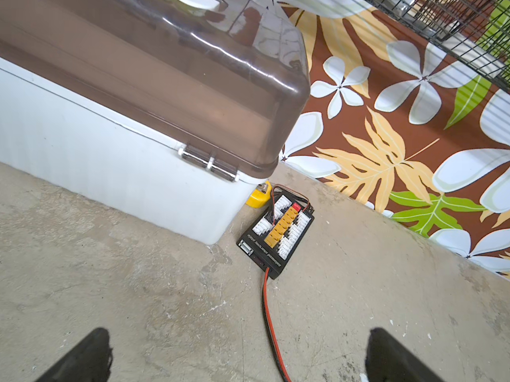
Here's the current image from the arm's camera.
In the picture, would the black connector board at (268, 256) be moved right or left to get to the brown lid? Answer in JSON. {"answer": "left"}
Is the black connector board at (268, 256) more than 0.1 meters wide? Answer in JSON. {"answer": false}
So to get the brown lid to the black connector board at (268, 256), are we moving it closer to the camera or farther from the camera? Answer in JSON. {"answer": "farther"}
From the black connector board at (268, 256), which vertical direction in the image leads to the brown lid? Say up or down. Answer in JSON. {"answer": "up"}
